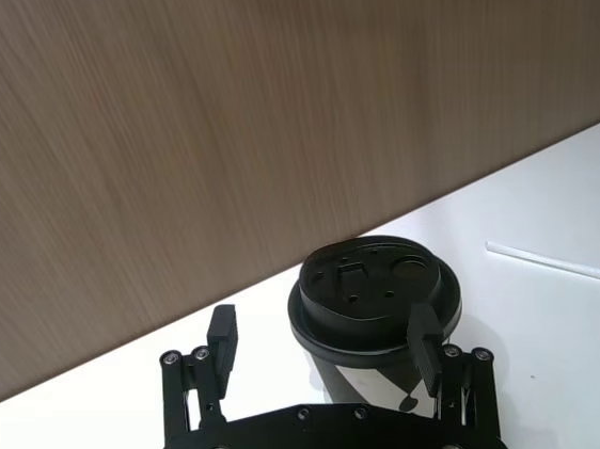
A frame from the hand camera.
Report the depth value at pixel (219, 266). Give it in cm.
I'd estimate 40.6 cm.
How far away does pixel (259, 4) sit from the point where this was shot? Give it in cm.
33.5 cm or so.
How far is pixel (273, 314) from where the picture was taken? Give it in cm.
Looks like 38.3 cm.
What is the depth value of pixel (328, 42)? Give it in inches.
14.9 in or so.
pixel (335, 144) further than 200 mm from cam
Yes
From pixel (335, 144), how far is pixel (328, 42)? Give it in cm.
Close to 9.7 cm.
